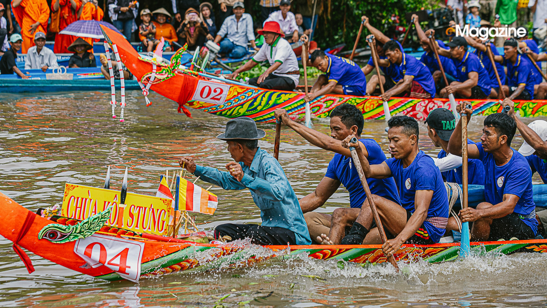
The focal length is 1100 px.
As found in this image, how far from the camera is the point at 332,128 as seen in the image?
8.42 m

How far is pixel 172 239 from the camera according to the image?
750cm

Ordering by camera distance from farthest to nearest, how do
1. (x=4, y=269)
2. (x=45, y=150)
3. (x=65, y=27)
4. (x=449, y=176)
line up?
1. (x=65, y=27)
2. (x=45, y=150)
3. (x=449, y=176)
4. (x=4, y=269)

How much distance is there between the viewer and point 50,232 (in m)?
6.95

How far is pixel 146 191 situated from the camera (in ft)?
38.0

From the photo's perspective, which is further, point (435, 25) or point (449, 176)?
point (435, 25)

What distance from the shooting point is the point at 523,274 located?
8.02 meters

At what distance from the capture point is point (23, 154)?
14227 mm

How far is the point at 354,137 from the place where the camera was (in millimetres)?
7484

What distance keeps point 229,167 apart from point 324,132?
1089 cm

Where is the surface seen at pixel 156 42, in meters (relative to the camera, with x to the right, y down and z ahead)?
(-2.88, -2.75, 27.06)

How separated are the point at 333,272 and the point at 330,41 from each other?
25630mm

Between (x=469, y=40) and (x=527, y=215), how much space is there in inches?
495

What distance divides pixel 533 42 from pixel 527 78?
2038mm

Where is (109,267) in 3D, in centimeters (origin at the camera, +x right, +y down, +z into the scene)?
(-109, 75, 725)

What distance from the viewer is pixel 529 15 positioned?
116 feet

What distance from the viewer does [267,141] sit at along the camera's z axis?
16.7 meters

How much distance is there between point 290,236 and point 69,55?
20.1 meters

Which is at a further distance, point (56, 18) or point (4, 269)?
point (56, 18)

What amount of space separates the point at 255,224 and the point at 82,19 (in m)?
19.2

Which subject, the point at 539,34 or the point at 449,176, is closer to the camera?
the point at 449,176

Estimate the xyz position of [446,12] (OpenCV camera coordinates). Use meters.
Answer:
(4.40, -3.59, 27.86)

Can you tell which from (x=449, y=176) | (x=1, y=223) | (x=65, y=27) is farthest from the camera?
(x=65, y=27)
